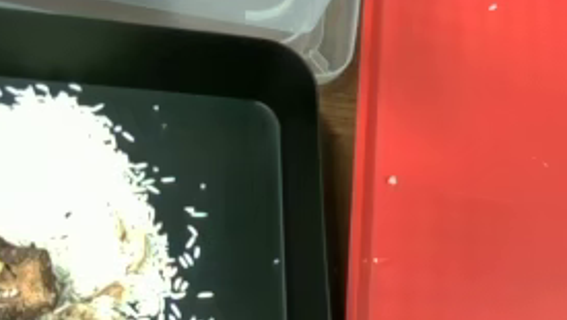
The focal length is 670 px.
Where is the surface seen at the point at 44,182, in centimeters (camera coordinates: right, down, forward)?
(-10.2, 1.1, 30.8)

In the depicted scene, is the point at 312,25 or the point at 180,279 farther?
the point at 312,25

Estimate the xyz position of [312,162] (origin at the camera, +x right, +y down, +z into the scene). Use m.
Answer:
(0.014, 0.001, 0.310)

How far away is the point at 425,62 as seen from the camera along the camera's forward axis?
1.264 ft

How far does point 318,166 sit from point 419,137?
0.279ft

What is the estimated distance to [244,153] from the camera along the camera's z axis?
0.341 meters

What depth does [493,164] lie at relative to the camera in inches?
14.46

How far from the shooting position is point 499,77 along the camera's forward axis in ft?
1.286

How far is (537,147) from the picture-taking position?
378mm

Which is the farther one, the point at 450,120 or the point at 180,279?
the point at 450,120

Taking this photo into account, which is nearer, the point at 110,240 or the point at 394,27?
the point at 110,240

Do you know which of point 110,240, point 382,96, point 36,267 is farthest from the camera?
point 382,96

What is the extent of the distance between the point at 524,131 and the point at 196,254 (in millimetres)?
202

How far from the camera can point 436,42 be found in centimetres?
39.3

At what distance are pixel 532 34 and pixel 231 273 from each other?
9.54 inches

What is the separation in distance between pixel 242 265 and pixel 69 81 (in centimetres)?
11.9

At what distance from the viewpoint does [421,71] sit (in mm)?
382

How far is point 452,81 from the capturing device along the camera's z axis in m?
0.383

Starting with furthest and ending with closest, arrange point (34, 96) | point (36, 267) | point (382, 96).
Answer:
point (382, 96)
point (34, 96)
point (36, 267)

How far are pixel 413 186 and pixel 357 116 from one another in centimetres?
4.7

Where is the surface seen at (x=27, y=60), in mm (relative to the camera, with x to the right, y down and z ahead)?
(-113, -43, 327)

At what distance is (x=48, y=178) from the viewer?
1.017 ft

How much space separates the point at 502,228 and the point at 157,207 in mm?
180
